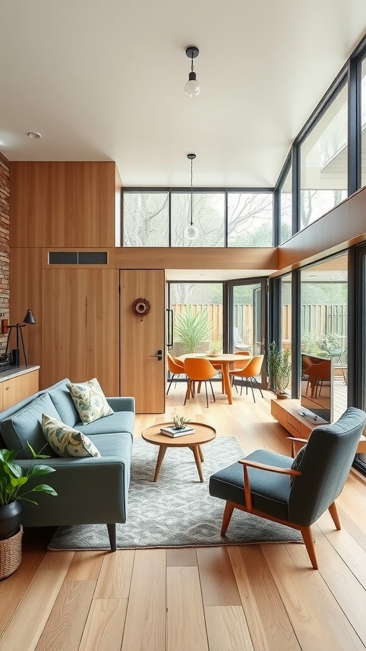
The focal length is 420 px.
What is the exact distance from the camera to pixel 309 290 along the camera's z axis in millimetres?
5453

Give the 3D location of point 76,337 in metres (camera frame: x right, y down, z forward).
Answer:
(-1.49, 0.16, 5.91)

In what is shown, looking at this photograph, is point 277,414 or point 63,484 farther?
point 277,414

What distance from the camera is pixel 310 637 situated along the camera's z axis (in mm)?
1838

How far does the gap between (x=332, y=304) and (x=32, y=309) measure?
3920 millimetres

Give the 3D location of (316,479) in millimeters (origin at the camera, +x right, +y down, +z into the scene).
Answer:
(705, 809, 2227)

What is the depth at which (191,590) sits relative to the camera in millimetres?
2164

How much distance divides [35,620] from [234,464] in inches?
56.7

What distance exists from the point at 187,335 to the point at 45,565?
6.40m

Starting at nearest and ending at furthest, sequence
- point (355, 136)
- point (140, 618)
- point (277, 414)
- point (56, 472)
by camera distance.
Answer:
1. point (140, 618)
2. point (56, 472)
3. point (355, 136)
4. point (277, 414)

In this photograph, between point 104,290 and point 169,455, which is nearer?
point 169,455

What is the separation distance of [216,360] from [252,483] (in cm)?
404

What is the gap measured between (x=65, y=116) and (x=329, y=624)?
5038 mm

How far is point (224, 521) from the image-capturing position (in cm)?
267

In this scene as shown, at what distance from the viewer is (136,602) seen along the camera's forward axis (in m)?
2.08

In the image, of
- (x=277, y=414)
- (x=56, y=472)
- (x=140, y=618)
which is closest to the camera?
(x=140, y=618)

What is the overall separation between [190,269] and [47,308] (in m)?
2.10

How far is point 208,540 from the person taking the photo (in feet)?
8.59

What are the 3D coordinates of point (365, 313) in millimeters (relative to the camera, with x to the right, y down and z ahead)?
(1667, -108, 3869)

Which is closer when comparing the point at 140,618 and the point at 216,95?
the point at 140,618

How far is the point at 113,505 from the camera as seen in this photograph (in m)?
2.45

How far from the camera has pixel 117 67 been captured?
386 centimetres

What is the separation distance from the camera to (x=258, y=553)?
2.50 metres
